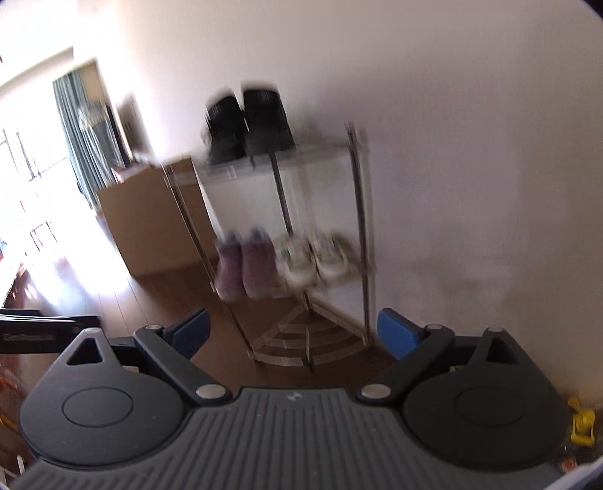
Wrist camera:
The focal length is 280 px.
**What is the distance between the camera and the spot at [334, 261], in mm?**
The spot at [334, 261] sits about 814 millimetres away.

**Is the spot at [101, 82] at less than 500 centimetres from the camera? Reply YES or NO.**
YES.

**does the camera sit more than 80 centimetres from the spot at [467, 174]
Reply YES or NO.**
NO.

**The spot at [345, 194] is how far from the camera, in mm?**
Its depth is about 810 millimetres.

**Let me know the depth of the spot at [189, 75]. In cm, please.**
Somewhere near 113.4 centimetres.

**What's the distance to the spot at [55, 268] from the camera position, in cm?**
232.5 centimetres, roughly.

